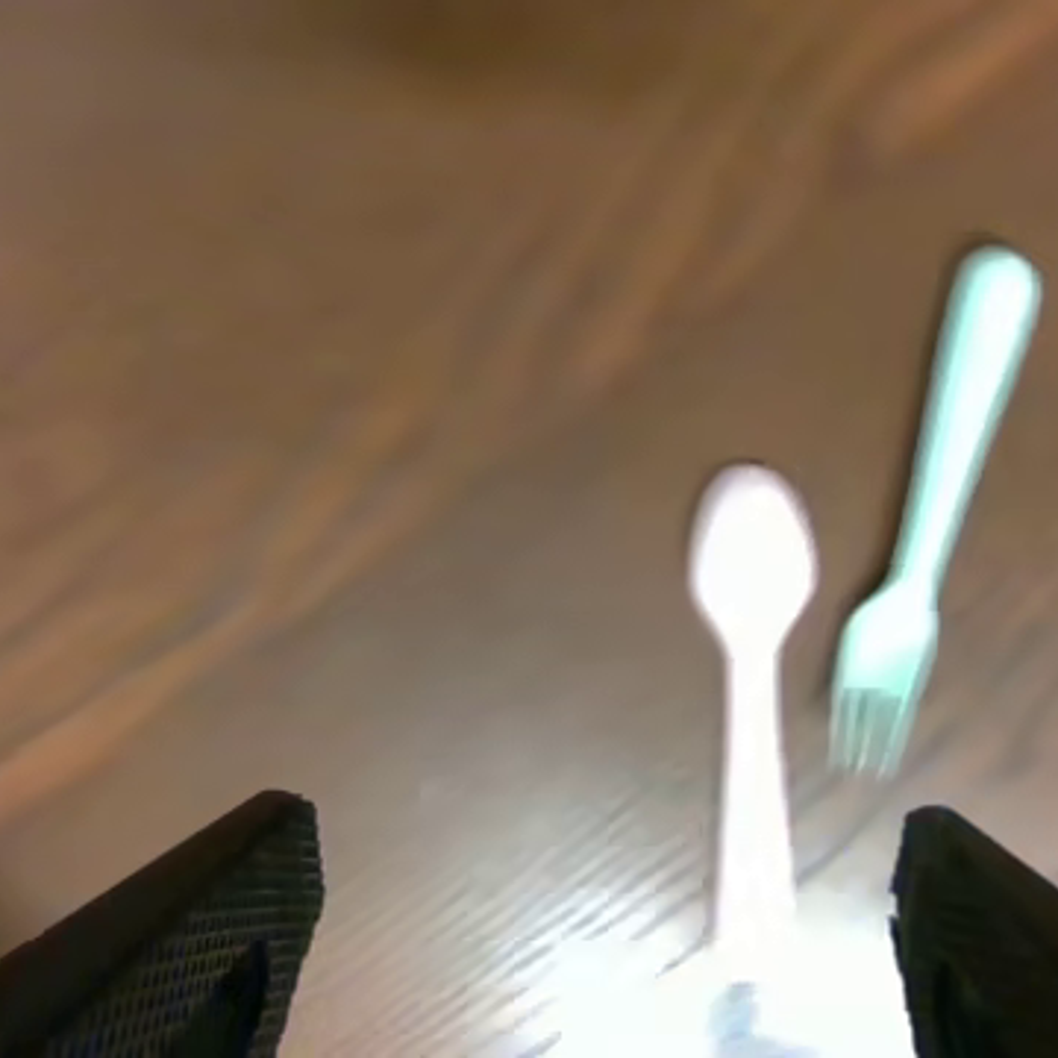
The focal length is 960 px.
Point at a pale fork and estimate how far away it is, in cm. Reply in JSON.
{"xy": [930, 504], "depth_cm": 28.6}
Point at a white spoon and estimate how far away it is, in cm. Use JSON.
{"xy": [750, 677], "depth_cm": 29.6}
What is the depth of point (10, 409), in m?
0.292
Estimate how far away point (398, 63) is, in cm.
28.1
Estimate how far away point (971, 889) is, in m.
0.081
